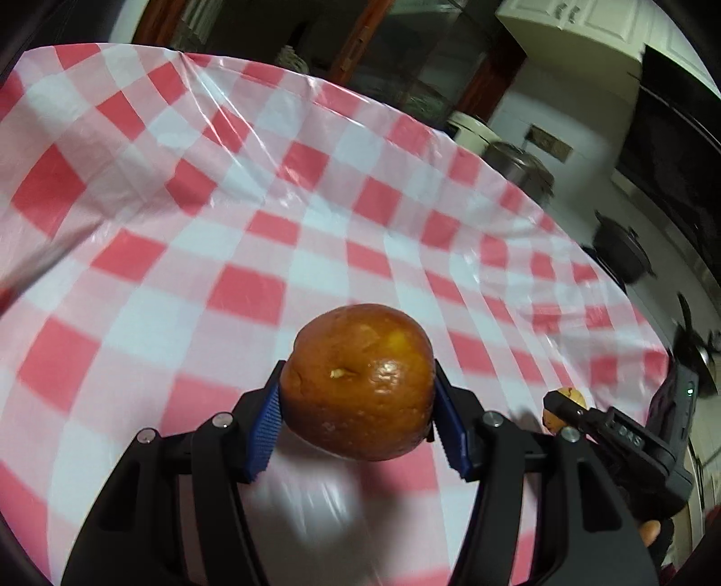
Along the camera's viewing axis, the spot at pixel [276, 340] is 18.6 centimetres out.
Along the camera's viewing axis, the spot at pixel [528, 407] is 24.9 centimetres out.
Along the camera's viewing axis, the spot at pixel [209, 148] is 25.6 centimetres out.
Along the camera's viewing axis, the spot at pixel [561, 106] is 81.2 centimetres out.
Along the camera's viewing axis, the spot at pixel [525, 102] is 96.9 centimetres out.
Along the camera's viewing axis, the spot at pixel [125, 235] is 17.8 centimetres out.
